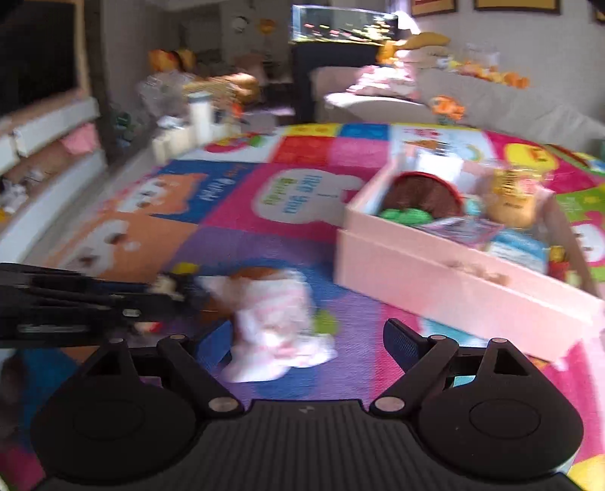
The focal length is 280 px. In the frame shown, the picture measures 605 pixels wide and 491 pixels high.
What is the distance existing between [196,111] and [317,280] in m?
0.682

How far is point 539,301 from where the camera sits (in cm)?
13.2

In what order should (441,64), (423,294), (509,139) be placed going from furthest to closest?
1. (441,64)
2. (509,139)
3. (423,294)

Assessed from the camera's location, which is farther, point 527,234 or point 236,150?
point 236,150

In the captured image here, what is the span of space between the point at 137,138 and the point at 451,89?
3.461 metres

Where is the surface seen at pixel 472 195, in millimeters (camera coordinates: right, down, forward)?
(182, -65, 265)

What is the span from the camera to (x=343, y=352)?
174 millimetres

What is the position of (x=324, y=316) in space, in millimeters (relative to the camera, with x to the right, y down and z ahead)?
(13, 45, 198)

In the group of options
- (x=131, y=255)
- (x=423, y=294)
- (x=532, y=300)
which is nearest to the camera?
(x=532, y=300)

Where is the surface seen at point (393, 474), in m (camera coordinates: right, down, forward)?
(0.015, 0.038, 0.036)

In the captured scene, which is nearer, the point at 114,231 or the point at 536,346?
the point at 536,346

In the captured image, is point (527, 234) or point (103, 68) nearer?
point (527, 234)

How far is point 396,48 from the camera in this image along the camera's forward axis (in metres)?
1.721

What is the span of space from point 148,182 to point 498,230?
47.6 centimetres

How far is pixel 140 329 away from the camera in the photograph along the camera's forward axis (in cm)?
14.8

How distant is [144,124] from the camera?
3218 millimetres

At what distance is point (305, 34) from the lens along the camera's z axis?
1879 millimetres

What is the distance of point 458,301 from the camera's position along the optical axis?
16.7 centimetres

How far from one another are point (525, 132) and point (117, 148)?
3404 mm

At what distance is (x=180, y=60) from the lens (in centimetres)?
191.6

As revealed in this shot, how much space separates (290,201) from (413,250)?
194 millimetres

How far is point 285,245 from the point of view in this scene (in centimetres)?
26.4

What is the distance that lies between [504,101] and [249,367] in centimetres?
143.8
